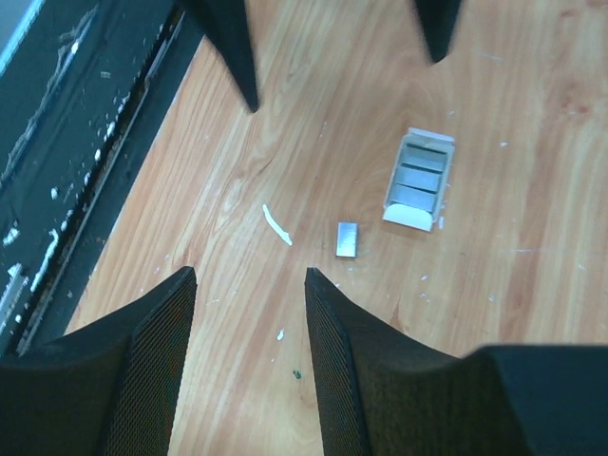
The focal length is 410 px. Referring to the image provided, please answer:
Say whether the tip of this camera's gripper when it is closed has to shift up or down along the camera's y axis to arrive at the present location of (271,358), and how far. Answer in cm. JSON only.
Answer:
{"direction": "down", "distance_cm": 6.2}

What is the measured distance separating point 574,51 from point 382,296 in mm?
222

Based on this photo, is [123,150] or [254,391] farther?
[123,150]

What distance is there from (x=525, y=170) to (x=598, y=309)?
0.305ft

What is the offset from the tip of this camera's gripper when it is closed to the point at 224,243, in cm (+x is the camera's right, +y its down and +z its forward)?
(-3.4, -0.8, 12.6)

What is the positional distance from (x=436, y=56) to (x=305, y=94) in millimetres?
126

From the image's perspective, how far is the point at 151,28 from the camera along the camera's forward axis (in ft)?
1.068

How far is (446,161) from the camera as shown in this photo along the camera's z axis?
0.274 m

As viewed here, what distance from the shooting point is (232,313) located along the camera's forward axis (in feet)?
0.855

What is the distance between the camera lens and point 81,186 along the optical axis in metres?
0.289

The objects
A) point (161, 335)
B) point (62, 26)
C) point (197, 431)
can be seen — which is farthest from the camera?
point (62, 26)

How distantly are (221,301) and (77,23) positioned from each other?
0.269 metres

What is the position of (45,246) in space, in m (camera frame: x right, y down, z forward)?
(-0.186, 0.013, 0.277)

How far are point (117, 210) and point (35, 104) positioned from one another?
11.6 cm

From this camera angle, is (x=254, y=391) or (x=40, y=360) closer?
(x=40, y=360)

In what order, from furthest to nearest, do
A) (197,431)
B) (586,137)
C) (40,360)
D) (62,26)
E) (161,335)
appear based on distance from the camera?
(62,26)
(586,137)
(197,431)
(161,335)
(40,360)

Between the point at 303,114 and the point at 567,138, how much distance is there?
0.578 feet

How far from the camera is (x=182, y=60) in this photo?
32.2 centimetres

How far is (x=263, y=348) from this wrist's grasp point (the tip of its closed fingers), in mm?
120

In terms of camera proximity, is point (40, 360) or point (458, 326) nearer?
point (40, 360)

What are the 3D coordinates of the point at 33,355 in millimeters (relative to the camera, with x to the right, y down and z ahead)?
(-48, 23, 68)

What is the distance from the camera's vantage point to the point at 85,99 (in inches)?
12.18

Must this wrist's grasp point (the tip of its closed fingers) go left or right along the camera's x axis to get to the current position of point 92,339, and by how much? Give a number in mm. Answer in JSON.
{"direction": "left", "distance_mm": 22}

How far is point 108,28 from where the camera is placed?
32.6 centimetres

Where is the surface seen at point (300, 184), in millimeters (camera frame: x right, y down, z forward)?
(-3, -30, 283)

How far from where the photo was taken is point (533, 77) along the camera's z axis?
299 mm

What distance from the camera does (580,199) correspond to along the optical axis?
0.274 m
